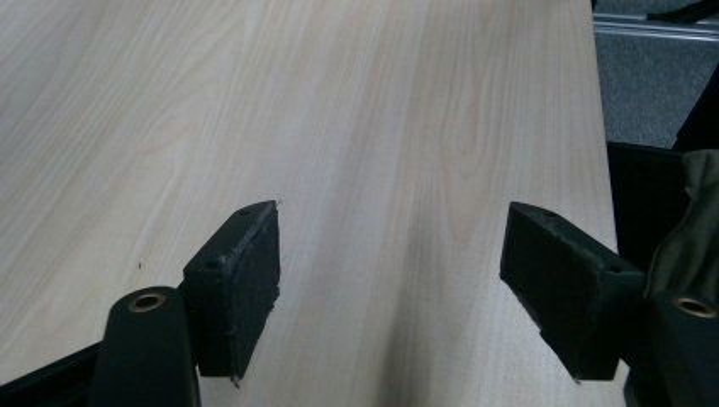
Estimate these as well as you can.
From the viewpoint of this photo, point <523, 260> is 9.4 centimetres away.
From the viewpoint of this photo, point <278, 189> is 19.7 centimetres away.
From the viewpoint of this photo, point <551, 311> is 8.2 centimetres away.
